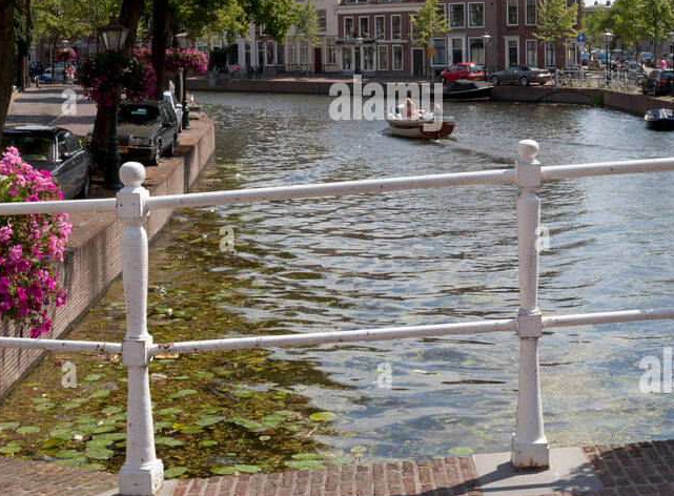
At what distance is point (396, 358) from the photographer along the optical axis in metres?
13.1

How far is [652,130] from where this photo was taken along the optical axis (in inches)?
1932

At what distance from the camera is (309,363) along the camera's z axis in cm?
1279

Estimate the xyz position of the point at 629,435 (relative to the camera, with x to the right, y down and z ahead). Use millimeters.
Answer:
(2463, 1576, 10106)

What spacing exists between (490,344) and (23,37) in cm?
3741

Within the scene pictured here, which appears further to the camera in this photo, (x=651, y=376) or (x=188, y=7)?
(x=188, y=7)

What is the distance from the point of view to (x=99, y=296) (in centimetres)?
1607

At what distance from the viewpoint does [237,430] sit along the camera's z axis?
9.97m

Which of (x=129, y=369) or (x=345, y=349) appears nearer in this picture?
(x=129, y=369)

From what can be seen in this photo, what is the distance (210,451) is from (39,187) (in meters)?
3.92

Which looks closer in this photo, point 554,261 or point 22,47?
point 554,261

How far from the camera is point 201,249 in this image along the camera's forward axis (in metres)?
20.5

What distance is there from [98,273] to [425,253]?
693 cm

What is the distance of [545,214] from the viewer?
2580cm

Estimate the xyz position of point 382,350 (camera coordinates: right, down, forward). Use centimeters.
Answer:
(51, 115, 1361)

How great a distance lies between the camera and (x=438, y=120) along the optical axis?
46281 mm

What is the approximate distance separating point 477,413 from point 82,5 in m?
73.3

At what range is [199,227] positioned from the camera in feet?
76.4

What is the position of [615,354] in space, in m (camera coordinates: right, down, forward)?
(3.12, 1.19, 13.36)

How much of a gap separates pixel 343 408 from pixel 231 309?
4.76 meters

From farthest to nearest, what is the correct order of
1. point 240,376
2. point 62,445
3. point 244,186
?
point 244,186, point 240,376, point 62,445

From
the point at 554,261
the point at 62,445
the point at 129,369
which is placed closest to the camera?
the point at 129,369

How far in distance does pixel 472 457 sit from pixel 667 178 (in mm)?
27561
